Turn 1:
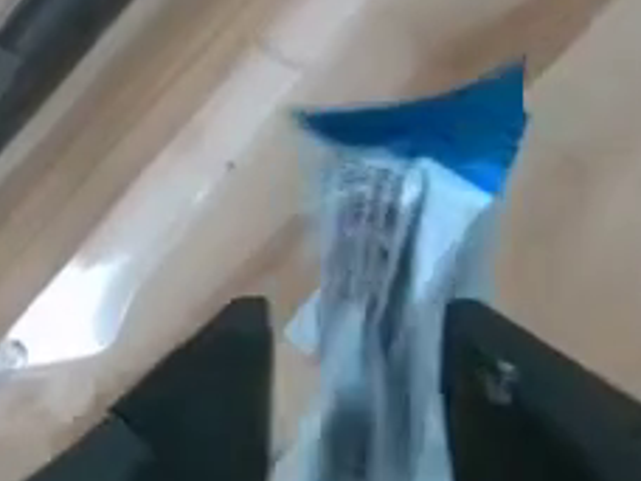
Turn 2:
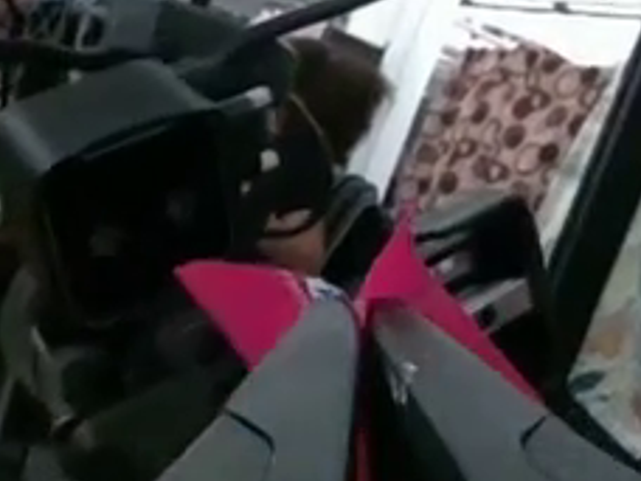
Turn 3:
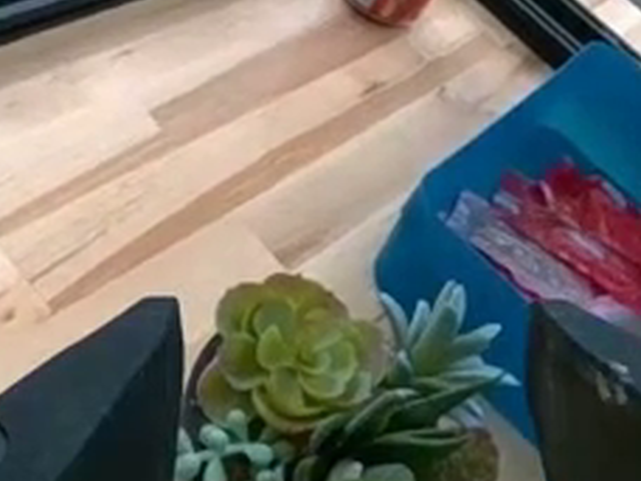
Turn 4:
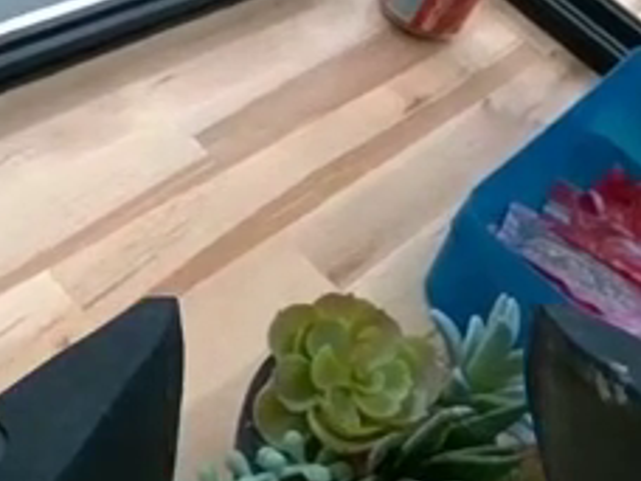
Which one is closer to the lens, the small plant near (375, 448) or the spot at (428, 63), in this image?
small plant near (375, 448)
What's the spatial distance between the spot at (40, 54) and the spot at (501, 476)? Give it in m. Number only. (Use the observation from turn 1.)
0.192
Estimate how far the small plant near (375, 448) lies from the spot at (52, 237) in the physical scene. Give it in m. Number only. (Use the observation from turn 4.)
0.184
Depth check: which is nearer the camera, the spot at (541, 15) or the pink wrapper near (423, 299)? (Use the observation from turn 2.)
pink wrapper near (423, 299)
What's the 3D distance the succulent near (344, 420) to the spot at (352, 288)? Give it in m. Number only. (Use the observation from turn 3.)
0.160
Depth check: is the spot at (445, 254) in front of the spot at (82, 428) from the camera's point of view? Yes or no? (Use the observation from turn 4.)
No.
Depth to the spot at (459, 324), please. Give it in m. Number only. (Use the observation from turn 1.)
0.099
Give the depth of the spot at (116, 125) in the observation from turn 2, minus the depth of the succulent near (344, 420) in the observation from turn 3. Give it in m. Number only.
-0.107
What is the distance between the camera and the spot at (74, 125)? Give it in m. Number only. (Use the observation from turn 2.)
0.202
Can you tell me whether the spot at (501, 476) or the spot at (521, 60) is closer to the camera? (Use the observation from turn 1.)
spot at (501, 476)
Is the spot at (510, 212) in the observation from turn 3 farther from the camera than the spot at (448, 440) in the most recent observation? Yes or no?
Yes.
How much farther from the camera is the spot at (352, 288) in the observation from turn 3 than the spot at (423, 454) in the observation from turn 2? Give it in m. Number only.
0.386
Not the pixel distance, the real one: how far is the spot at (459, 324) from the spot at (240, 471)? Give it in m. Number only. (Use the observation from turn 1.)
0.032
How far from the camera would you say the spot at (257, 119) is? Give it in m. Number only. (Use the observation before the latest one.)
0.506
